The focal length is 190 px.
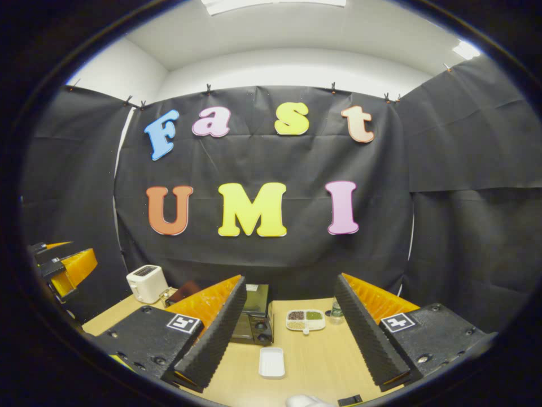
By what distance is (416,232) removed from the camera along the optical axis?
0.76 metres

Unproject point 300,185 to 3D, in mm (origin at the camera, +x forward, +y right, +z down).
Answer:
(908, 150, -103)

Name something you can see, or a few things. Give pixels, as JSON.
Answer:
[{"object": "small white flat tray", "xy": [271, 362]}]

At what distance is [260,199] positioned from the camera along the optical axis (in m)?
0.92

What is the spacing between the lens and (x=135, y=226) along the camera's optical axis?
858mm

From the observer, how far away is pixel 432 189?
621 mm

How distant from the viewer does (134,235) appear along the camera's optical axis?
0.86 m

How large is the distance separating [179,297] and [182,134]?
95.9 centimetres

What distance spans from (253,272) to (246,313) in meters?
0.46

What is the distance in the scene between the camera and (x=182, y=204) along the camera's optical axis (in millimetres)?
908

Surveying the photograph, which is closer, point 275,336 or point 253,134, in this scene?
point 275,336

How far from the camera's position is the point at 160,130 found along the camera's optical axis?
2.941 ft

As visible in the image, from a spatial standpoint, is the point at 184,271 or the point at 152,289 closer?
the point at 152,289

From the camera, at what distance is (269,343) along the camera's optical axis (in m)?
0.43

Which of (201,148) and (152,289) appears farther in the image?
(201,148)

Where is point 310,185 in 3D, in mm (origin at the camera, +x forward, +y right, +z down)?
(901, 201, -103)

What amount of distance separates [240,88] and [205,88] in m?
0.31

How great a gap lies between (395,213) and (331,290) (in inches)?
23.63
